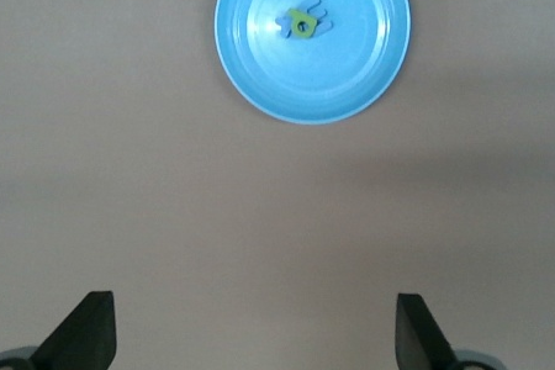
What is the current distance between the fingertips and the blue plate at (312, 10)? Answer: Approx. 39.1 cm.
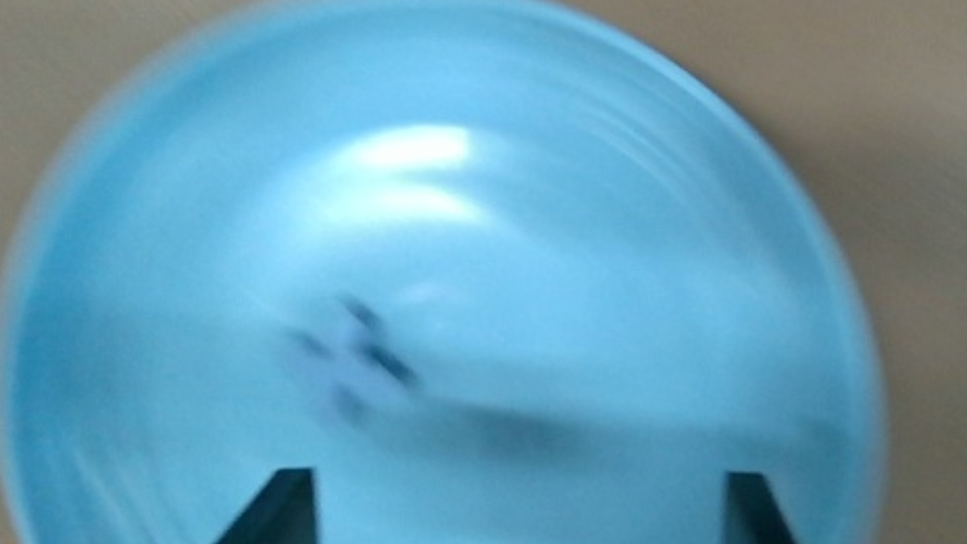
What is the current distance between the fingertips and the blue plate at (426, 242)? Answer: Approx. 6.8 cm.
